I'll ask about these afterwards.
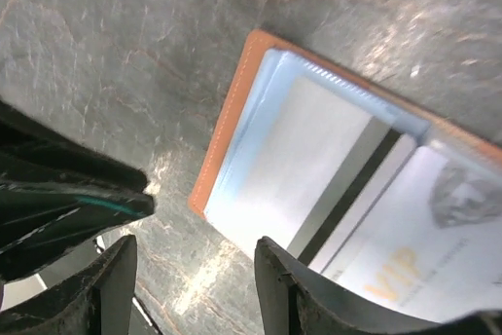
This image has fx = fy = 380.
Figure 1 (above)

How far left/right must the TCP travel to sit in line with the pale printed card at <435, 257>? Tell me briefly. Looks like 0.090 m to the right.
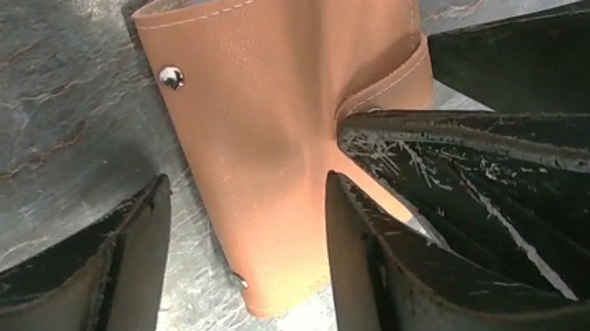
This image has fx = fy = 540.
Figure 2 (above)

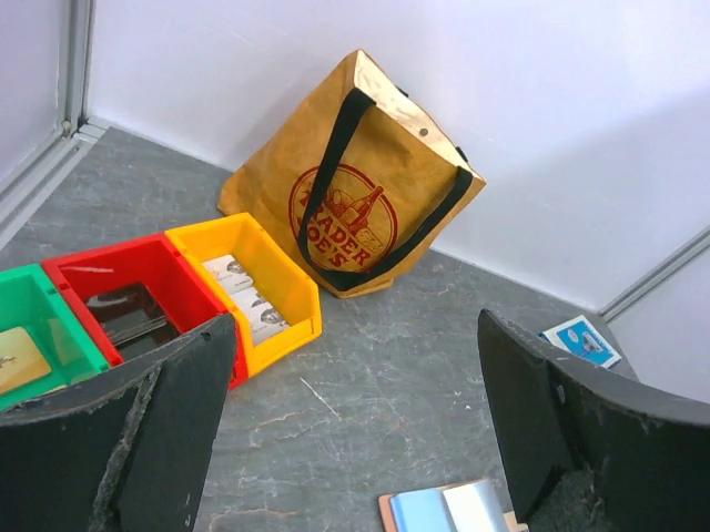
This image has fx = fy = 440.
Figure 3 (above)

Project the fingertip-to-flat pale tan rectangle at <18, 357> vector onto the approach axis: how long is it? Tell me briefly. The flat pale tan rectangle at <18, 357> is 0.107 m ahead.
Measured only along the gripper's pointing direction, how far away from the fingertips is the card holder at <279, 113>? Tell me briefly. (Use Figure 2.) 0.014 m forward.
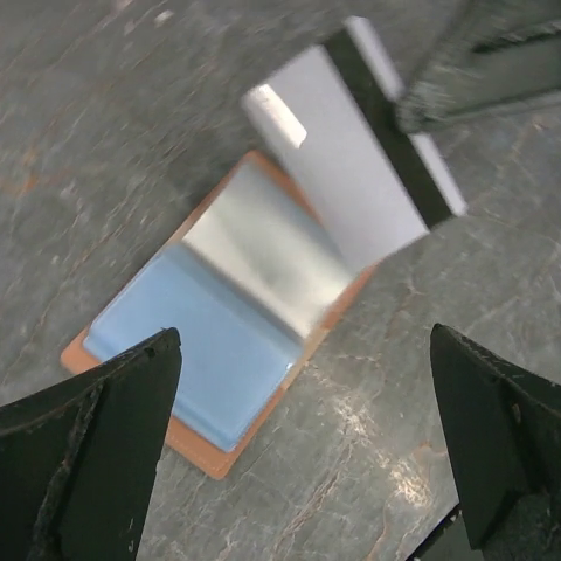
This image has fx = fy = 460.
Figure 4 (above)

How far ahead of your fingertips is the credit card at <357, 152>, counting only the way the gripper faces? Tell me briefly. Approx. 0.067 m.
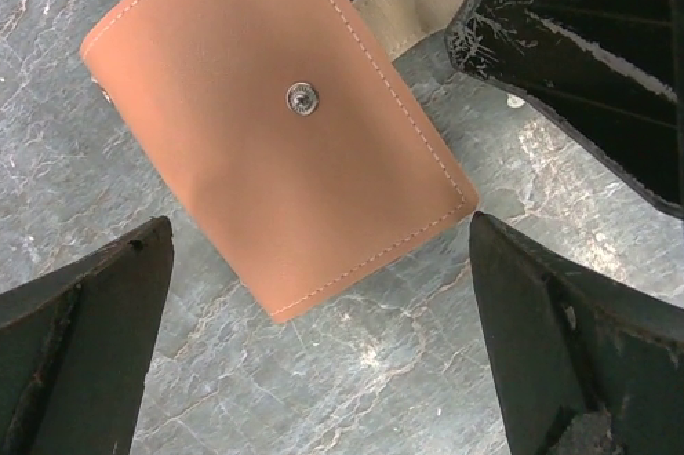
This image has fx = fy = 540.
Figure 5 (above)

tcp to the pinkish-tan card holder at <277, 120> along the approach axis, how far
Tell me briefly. 0.026 m from the fingertips.
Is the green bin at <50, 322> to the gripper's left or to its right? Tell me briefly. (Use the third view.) Going by the photo, left.
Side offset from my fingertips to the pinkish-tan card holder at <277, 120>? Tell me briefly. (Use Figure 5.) 0.012 m to the left.
